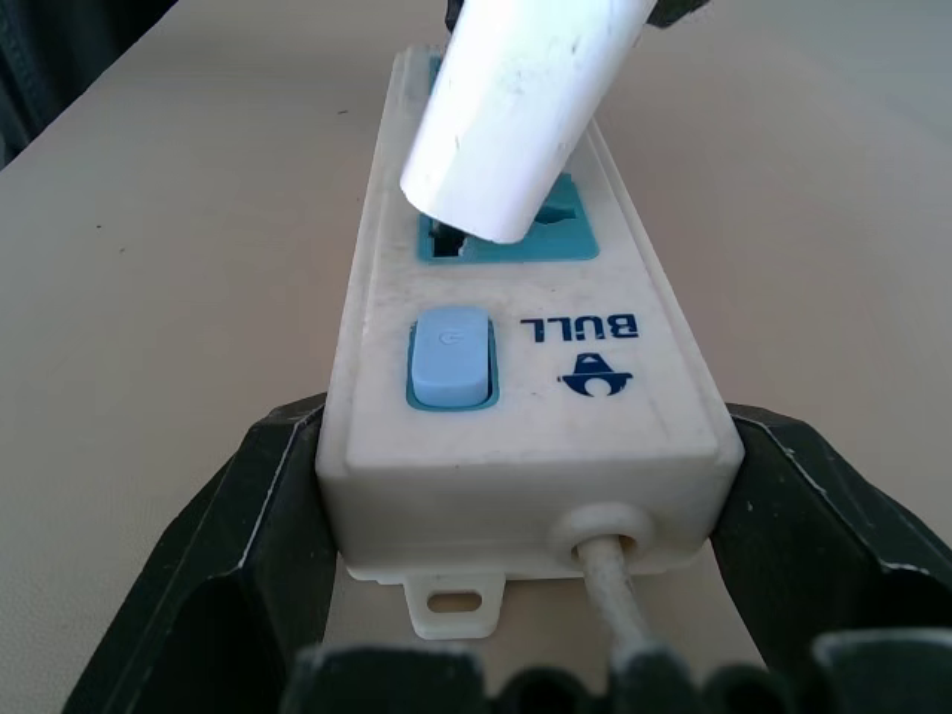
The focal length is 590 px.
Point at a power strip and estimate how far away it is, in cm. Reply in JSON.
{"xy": [600, 432], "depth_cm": 7.6}
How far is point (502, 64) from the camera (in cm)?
8.3
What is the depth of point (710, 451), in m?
0.073
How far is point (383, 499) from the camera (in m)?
0.075
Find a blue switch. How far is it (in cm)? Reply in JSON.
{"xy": [451, 378], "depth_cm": 7.8}
